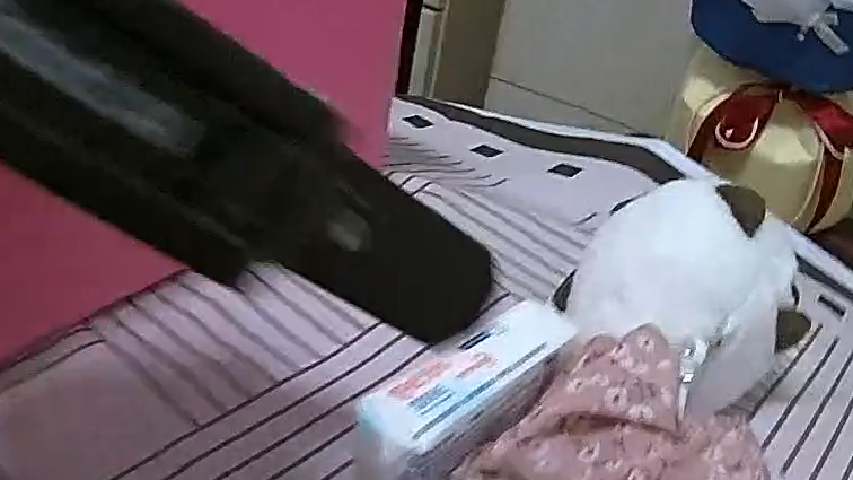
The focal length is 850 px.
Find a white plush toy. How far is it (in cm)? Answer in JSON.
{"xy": [693, 260], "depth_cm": 25.0}
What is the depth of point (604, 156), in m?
0.474
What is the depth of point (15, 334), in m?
0.234
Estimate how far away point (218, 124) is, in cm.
7.8
